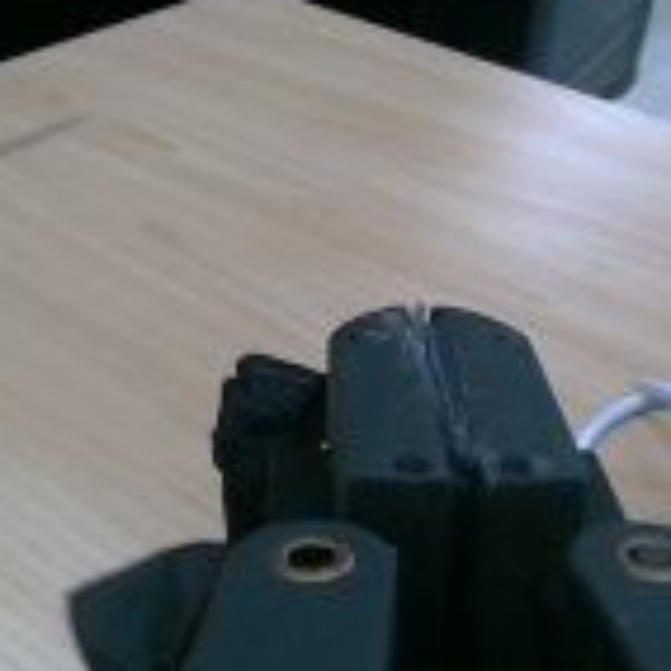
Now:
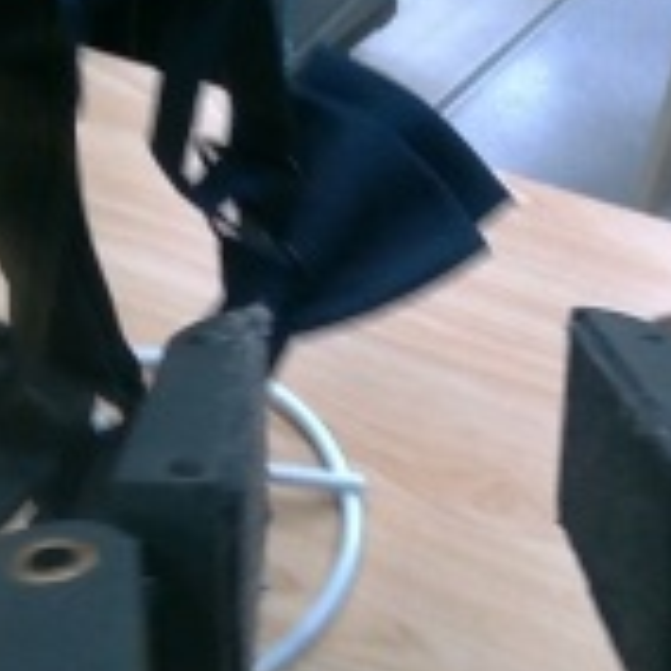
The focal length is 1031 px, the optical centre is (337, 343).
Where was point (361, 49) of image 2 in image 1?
[606, 110]
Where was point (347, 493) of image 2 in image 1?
out of view
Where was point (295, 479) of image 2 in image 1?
out of view
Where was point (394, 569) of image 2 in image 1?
out of view
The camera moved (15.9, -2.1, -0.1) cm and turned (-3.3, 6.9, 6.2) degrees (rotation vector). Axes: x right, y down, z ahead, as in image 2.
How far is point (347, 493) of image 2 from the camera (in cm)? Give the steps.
Match in image 1: out of view, so can't triangulate
Estimated depth ≈ 30.2 cm
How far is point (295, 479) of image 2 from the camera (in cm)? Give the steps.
Match in image 1: out of view, so can't triangulate
Estimated depth ≈ 30.6 cm
